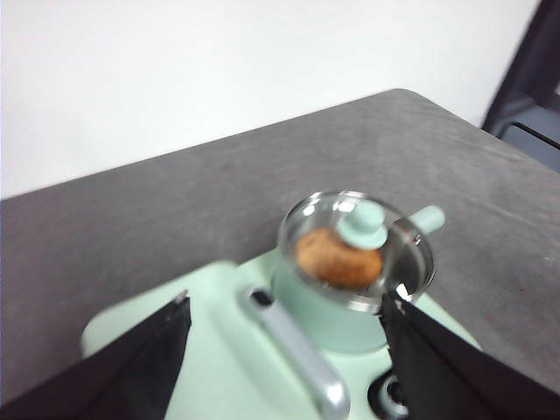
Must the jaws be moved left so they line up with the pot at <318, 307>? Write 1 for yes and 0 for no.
0
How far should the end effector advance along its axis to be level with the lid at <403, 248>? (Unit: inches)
Around 12.1 in.
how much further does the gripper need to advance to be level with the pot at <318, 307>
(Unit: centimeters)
Around 21.6 cm.
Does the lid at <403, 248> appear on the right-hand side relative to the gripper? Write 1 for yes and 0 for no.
1
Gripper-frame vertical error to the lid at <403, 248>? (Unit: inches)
Down: 5.1 in.
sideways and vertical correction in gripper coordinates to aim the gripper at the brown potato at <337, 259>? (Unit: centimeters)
Right: 5.0 cm, down: 11.6 cm.
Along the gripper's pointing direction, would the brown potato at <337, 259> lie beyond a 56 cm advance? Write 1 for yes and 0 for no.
0
